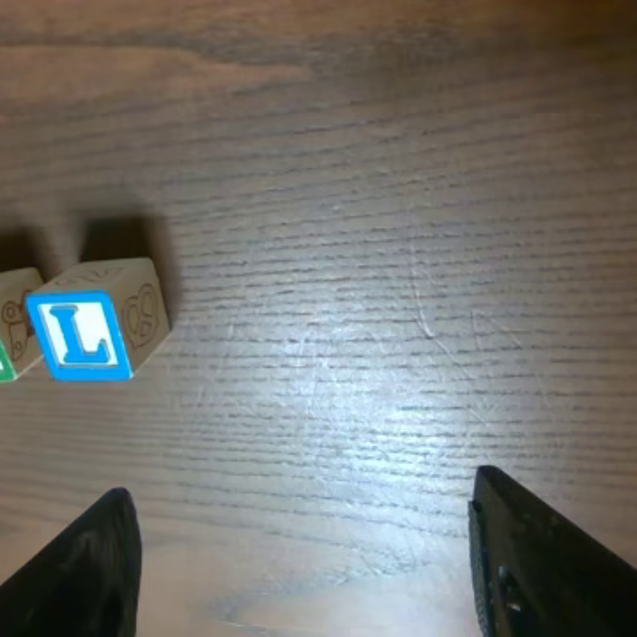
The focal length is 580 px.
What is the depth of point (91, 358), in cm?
17.9
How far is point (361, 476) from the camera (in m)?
0.213
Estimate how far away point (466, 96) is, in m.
0.152
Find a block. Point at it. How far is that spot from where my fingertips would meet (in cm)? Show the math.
Where the fingertips would meet: pixel (286, 526), depth: about 9.5 cm
Block: pixel (99, 317), depth: about 17.2 cm
Forward = object depth - fingertip depth = 17.2 - 9.5 = 7.7 cm
Right of the fingertips: about -5.6 cm
Down from the fingertips: about -3.4 cm
Total distance = sqrt(forward^2 + right^2 + down^2) = sqrt(7.7^2 + (-5.6)^2 + (-3.4)^2) = 10.1 cm
